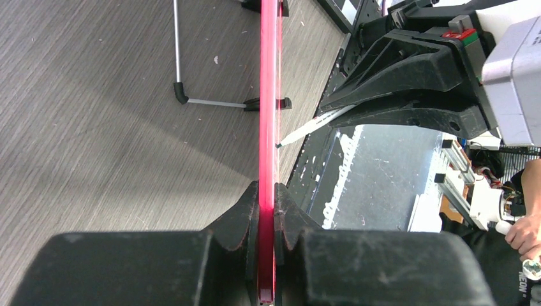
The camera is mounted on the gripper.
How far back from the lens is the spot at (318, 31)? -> ~19.0in
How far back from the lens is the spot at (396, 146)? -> ~25.6in
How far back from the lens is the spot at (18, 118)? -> ~9.5in
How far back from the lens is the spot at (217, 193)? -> ~14.3in
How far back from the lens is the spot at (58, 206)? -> ~10.2in
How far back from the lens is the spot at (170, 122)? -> ~12.8in
